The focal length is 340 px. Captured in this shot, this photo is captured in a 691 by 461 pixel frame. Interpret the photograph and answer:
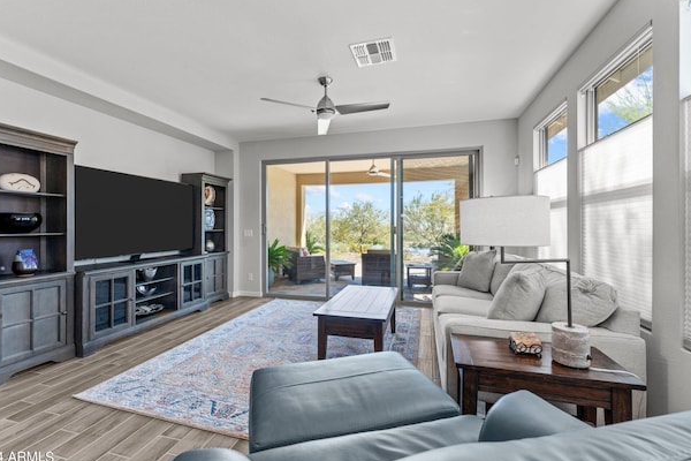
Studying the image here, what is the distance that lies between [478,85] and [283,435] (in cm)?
363

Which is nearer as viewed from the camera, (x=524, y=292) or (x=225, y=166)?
(x=524, y=292)

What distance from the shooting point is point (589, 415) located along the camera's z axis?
1.68m

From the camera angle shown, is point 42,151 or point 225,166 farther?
point 225,166

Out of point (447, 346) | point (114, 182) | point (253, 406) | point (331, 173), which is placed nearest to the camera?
point (253, 406)

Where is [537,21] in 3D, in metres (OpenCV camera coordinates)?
(1.37, -1.50, 2.45)

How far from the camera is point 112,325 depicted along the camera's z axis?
323 centimetres

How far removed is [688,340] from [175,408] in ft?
9.45

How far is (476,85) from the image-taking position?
3.54 metres

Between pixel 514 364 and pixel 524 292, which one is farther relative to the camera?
pixel 524 292

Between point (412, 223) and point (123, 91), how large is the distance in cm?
392

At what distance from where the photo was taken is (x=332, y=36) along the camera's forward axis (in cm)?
258

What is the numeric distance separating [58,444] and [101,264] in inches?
85.8

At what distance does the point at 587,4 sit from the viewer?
2.27 metres

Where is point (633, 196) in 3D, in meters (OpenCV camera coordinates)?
(1.84, -0.22, 2.18)

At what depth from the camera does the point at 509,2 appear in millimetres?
2242

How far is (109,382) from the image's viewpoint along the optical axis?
2437 mm

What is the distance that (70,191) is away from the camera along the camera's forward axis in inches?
116

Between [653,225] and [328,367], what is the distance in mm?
1981

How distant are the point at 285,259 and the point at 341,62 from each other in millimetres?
3490

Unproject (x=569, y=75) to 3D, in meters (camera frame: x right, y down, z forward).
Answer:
(1.98, -1.37, 3.02)

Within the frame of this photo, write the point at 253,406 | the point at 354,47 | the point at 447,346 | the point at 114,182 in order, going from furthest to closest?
the point at 114,182
the point at 354,47
the point at 447,346
the point at 253,406

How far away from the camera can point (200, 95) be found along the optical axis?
12.0ft
